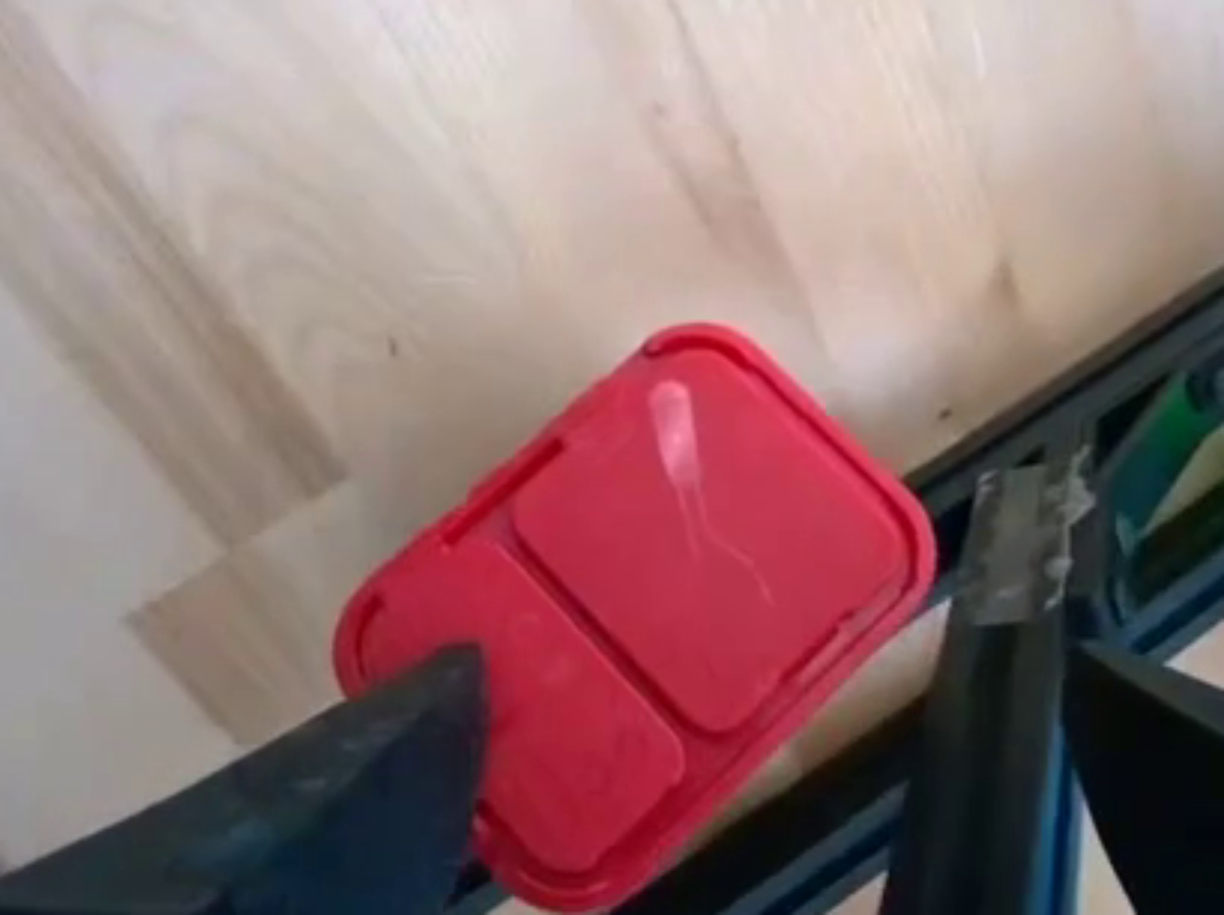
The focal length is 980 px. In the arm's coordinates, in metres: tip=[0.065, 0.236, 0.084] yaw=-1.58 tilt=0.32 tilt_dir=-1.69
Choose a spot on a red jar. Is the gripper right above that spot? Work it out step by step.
Red jar: pixel (641, 608)
Where the gripper would land: (772, 655)
Gap right in the picture ≈ -0.014 m
Gap up in the picture ≈ 0.004 m
Picture right, in the arm's axes = (cos(yaw), sin(yaw)) = (cos(-1.58), sin(-1.58)) = (-0.009, -1.000)
Picture up, in the arm's axes = (-sin(yaw), cos(yaw)) = (1.000, -0.009)
Move = gap right × picture right + gap up × picture up = -0.014 × (-0.009, -1.000) + 0.004 × (1.000, -0.009) = (0.004, 0.014) m
New position = tip + move = (0.065, 0.236) + (0.004, 0.014) = (0.069, 0.250) m
Length of the move = √(0.004² + 0.014²) = 0.015 m
Lined up (within 0.02 m)? 0.015 < 0.02, so yes
